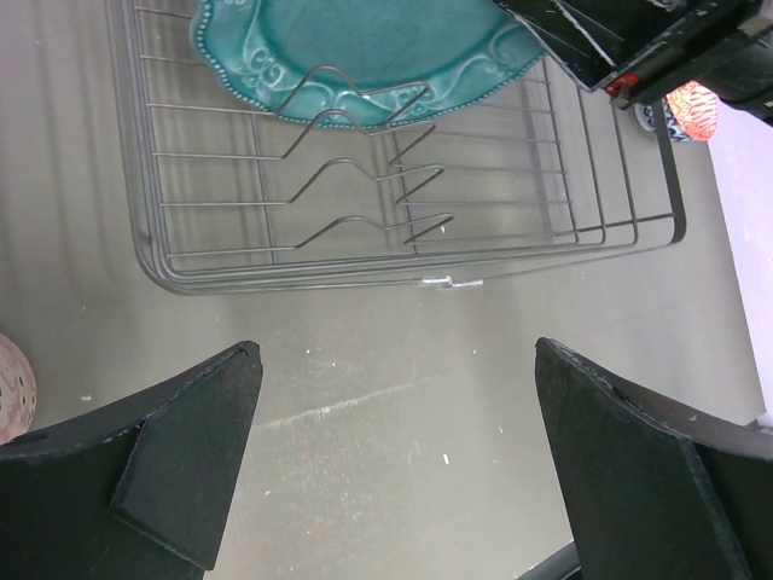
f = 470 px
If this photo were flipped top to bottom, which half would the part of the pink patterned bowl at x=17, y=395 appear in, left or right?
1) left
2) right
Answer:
1
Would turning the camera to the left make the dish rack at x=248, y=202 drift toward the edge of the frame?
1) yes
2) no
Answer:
2
